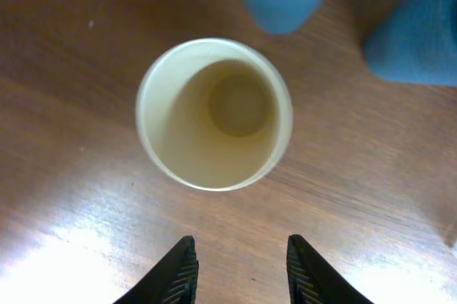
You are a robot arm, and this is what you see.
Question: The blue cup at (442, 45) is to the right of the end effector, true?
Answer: yes

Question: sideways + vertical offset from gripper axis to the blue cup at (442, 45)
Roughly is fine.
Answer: 0.11 meters right and 0.06 meters up

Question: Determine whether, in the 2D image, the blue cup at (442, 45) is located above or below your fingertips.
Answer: above

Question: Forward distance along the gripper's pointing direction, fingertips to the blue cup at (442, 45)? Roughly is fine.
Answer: 0.09 meters

